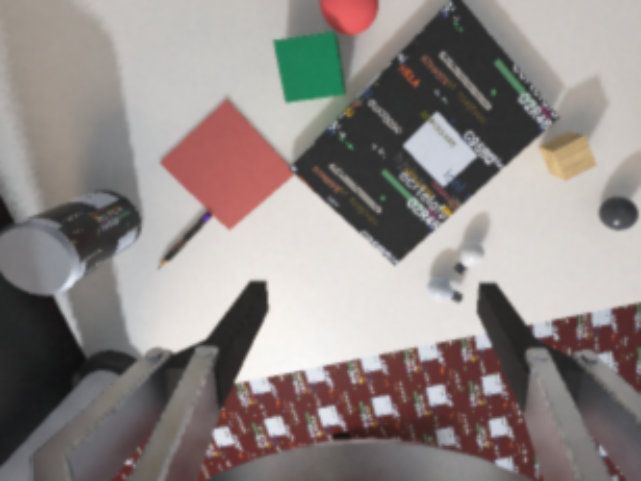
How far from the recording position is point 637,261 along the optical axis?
1.407 feet

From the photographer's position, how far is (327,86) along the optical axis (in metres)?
0.340

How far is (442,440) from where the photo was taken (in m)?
1.580

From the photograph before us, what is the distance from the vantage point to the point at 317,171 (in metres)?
0.413

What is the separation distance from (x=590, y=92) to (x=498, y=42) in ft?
0.391

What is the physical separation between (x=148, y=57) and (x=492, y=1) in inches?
14.33

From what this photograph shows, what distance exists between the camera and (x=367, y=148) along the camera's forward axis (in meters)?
0.396

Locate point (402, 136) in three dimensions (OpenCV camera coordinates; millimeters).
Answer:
(91, -113, 386)

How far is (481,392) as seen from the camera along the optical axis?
1.467 meters

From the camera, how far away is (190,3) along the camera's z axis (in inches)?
14.85

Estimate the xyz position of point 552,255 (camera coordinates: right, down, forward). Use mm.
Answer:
(293, 19, 439)

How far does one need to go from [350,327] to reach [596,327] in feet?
4.191

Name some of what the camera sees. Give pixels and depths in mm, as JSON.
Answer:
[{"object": "book", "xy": [425, 134], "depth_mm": 382}, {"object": "ball", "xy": [350, 1], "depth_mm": 308}, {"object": "bulb", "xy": [469, 257], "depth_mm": 425}, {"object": "cube", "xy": [567, 155], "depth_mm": 355}, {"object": "block", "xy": [311, 67], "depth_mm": 335}, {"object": "tile", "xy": [227, 165], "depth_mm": 439}]

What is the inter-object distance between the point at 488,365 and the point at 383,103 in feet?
4.397

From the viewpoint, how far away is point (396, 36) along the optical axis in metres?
0.363
